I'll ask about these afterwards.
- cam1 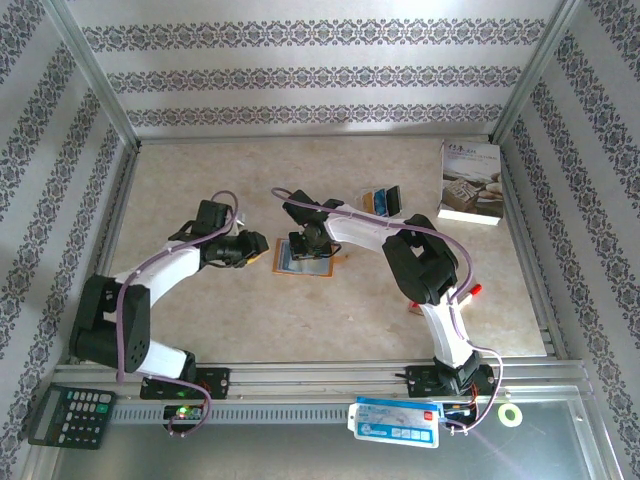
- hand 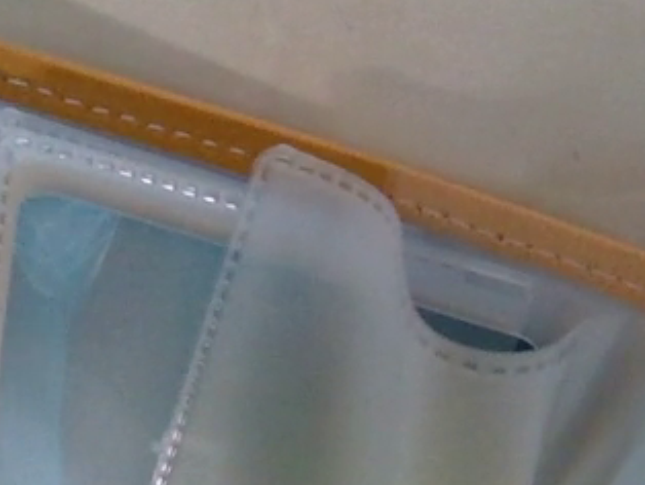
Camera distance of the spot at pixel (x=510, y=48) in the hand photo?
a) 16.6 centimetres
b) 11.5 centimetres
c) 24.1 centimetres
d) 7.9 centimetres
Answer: d
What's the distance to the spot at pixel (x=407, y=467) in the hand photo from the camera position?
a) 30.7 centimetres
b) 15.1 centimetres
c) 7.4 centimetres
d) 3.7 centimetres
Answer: c
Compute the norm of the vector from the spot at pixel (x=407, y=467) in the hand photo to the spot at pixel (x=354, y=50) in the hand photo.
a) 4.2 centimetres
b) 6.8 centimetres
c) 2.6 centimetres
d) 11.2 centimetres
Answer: a
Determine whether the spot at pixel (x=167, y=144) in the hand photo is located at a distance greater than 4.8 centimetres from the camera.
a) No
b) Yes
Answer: b
